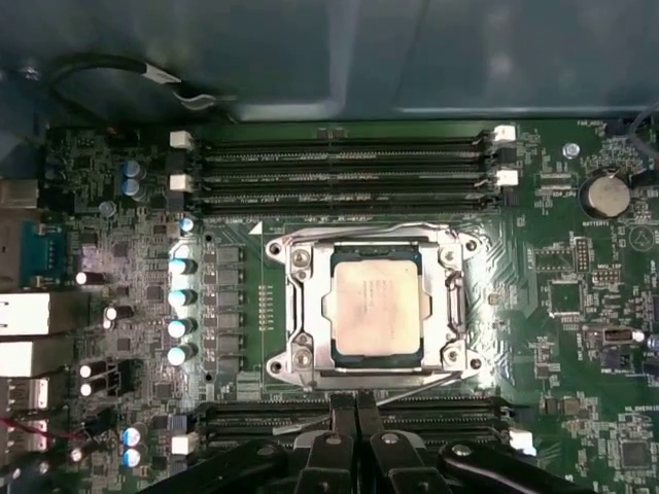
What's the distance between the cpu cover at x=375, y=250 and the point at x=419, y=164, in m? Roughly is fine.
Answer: 0.05 m
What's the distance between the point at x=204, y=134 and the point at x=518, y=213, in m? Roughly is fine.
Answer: 0.16 m
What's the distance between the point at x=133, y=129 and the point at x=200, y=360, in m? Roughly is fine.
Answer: 0.12 m
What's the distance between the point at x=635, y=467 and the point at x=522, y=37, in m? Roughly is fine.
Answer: 0.20 m
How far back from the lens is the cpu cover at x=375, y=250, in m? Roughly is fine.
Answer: 0.19 m
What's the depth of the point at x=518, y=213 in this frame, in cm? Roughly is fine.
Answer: 20 cm
